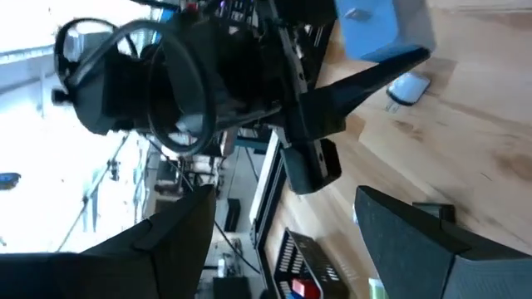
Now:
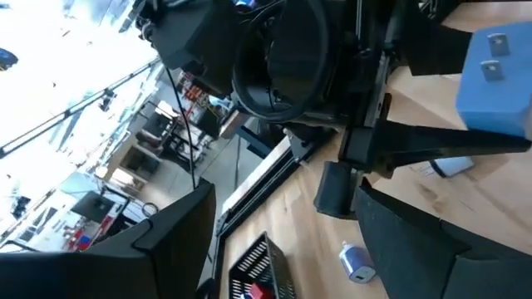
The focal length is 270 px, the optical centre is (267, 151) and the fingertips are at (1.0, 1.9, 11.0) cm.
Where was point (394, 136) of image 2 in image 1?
[321, 100]
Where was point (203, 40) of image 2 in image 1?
[113, 98]
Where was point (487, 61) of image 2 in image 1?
[348, 12]
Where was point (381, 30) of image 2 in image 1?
[267, 10]
